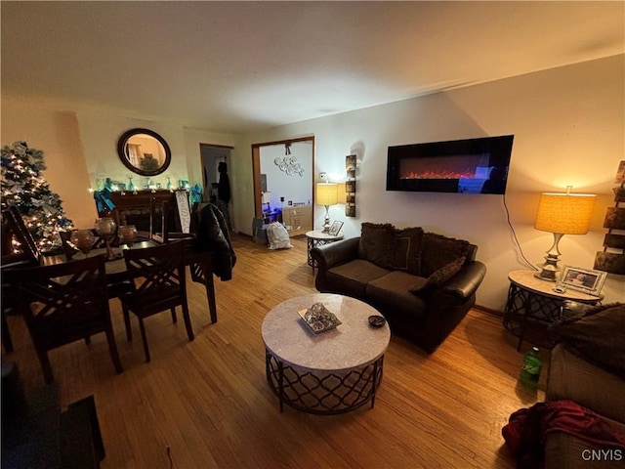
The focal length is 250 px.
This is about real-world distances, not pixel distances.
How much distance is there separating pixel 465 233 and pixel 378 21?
7.35ft

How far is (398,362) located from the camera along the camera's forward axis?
202 centimetres

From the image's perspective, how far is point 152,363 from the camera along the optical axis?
6.51 ft

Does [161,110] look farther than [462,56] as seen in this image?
Yes

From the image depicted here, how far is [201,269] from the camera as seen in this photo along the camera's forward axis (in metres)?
2.44

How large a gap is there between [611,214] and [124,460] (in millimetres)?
3684

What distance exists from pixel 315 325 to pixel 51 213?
3.81m

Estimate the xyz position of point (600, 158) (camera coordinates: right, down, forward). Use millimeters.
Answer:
(2366, -623, 2049)

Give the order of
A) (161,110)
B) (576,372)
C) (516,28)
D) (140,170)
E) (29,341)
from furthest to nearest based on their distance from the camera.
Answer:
(140,170) → (161,110) → (29,341) → (516,28) → (576,372)

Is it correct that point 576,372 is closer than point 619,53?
Yes

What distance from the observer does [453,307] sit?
1994 mm

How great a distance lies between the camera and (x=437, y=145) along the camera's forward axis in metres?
2.78

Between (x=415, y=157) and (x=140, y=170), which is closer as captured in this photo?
(x=415, y=157)

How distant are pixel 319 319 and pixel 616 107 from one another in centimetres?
282

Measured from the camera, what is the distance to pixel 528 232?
2420 mm

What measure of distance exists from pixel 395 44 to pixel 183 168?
14.4 feet

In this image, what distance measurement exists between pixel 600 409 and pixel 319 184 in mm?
3357

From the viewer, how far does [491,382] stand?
5.95ft

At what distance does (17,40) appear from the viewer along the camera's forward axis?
172cm

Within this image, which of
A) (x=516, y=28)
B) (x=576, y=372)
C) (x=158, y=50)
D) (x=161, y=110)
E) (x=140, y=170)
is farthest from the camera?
(x=140, y=170)

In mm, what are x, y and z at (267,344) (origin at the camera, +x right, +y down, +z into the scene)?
(-287, 694, 1573)

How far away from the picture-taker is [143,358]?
2.04 metres

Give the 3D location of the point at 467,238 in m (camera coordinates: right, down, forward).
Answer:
(1.74, 0.05, 2.79)
